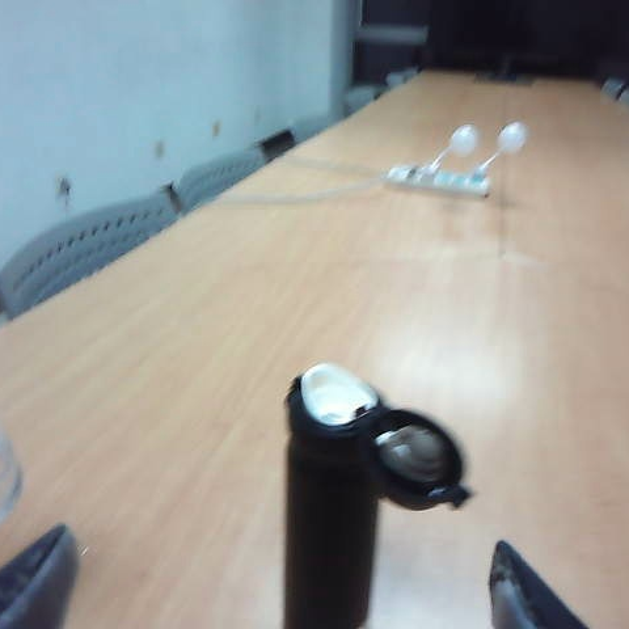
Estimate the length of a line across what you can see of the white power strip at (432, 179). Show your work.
Actual size ~ 30.0 cm
Edges: (388, 173), (488, 187)
Size in the image = sqrt((488 - 388)**2 + (187 - 173)**2) = 101 px
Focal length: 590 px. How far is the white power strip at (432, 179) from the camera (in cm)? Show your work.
Distance from the camera = focal length * actual size / size in the image = 590 * 30.0 / 101 = 175.2 cm
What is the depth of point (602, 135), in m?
2.856
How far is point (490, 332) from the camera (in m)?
0.935
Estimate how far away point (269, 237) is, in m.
1.298
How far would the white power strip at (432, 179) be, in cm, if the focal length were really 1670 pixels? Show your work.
Distance from the camera = focal length * actual size / size in the image = 1670 * 30.0 / 101 = 496.0 cm
